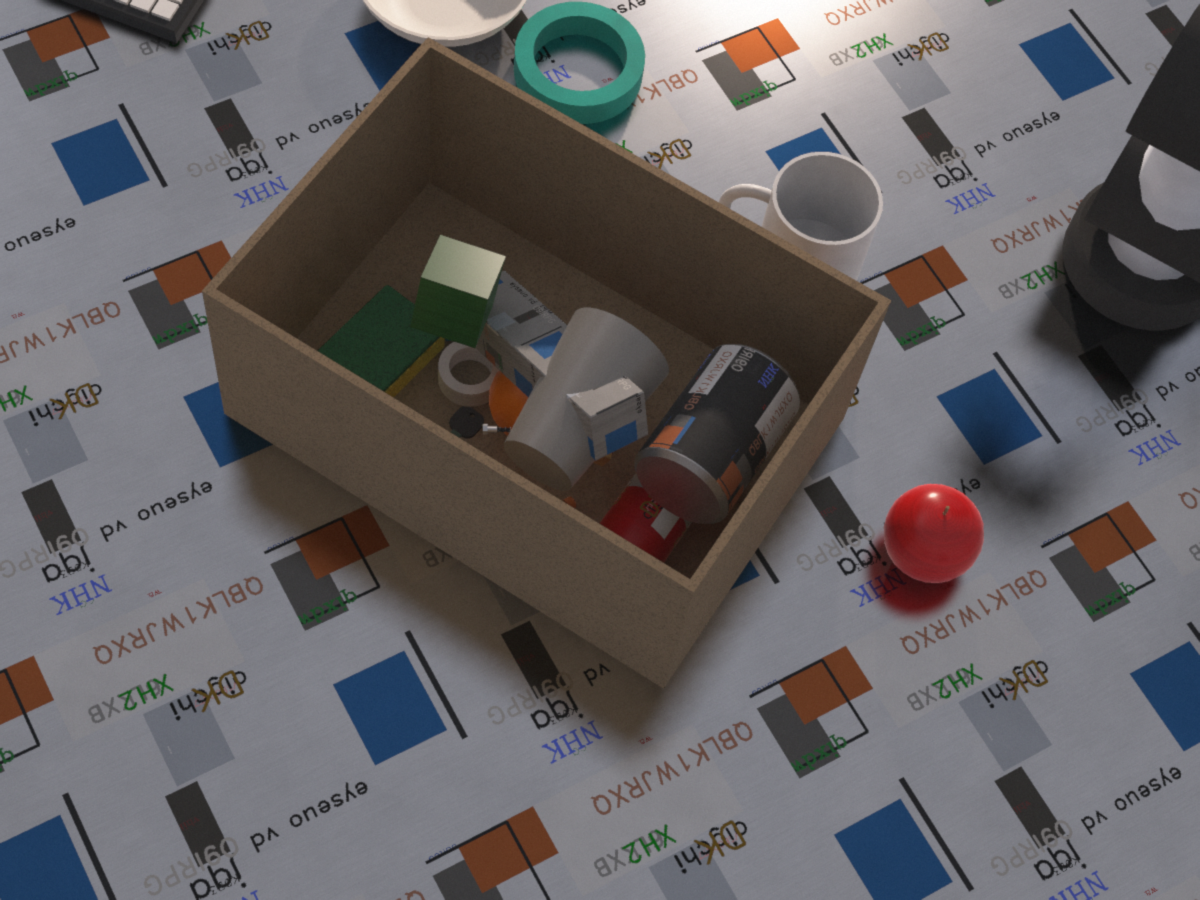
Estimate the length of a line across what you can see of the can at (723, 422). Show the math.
Real span: about 12.6 cm
Edge pixels: (665, 508), (769, 357)
Apparent span = sqrt((769 - 665)^2 + (508 - 357)^2) = 183 px
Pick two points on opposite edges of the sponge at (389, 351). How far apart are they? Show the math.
Real span: about 6.3 cm
Edge pixels: (354, 316), (414, 376)
Apparent span = sqrt((414 - 354)^2 + (376 - 316)^2) = 85 px
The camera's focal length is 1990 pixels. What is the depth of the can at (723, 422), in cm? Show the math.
Depth = focal length * real span / apparent span = 1990 * 12.6 / 183 = 137.0 cm
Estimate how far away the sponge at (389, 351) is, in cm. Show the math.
Depth = focal length * real span / apparent span = 1990 * 6.3 / 85 = 147.5 cm
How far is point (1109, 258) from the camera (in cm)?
154.0
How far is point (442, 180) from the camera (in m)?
1.54
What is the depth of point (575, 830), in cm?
133.3
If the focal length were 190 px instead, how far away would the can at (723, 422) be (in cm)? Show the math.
Depth = focal length * real span / apparent span = 190 * 12.6 / 183 = 13.1 cm
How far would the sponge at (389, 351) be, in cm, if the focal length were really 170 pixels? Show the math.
Depth = focal length * real span / apparent span = 170 * 6.3 / 85 = 12.6 cm
